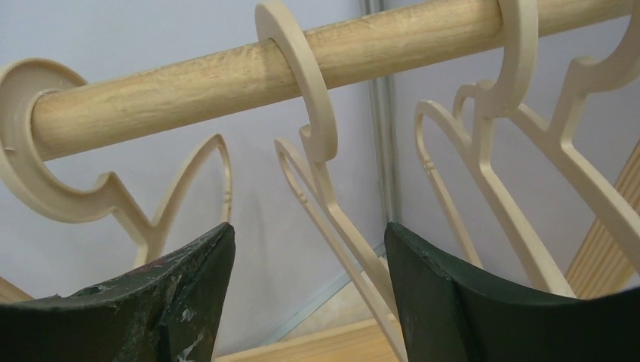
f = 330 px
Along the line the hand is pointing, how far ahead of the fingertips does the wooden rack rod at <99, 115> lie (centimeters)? 3
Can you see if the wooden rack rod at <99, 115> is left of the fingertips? yes
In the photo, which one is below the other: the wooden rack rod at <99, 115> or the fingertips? the fingertips
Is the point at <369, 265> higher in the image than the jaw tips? no
